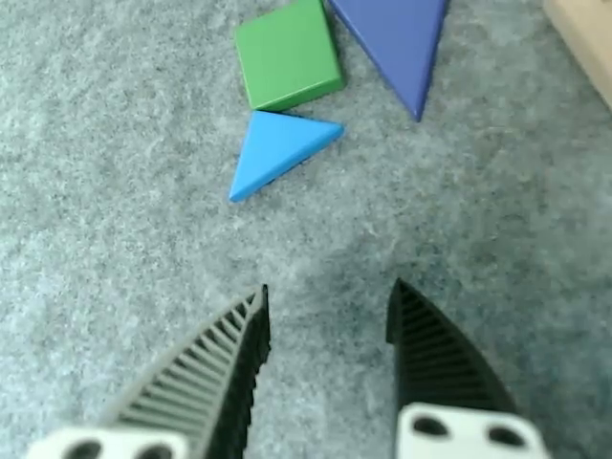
Q1. Camera-to-spot at column 213, row 246 range (mm)? Return JSON.
A1. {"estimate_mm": 157}

Q2. Please tell me the depth of the spot at column 314, row 55 as seen from the camera. Use mm. Return JSON.
A2. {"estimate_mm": 148}

Q3. which one closer to camera, the spot at column 394, row 34 or the spot at column 120, row 441? Return JSON.
A3. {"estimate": "spot at column 120, row 441"}

Q4. The spot at column 553, row 272 or the spot at column 124, row 110: which one is farther away from the camera? Return JSON.
A4. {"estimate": "spot at column 124, row 110"}

Q5. Guess how far the spot at column 578, row 441 is from the lens. Use mm. Return JSON.
A5. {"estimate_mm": 120}

